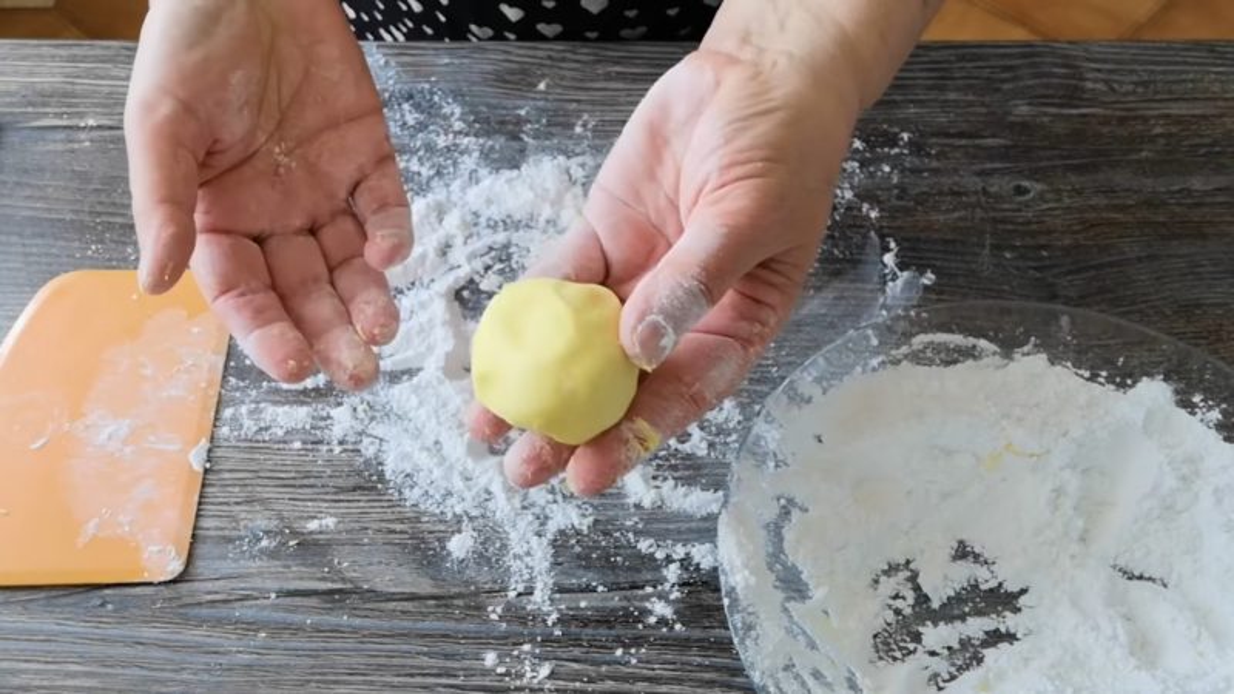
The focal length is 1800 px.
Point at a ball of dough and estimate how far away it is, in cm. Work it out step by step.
Location: (554, 360)
Opposite edges: (497, 295), (613, 424)
Apparent size = sqrt((613 - 497)**2 + (424 - 295)**2) = 173 px
Real size ~ 5.7 cm
Depth = focal length * real size / apparent size = 1800 * 5.7 / 173 = 59.3 cm
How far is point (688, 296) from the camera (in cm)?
55.9
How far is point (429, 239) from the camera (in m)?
0.71
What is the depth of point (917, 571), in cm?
61.8
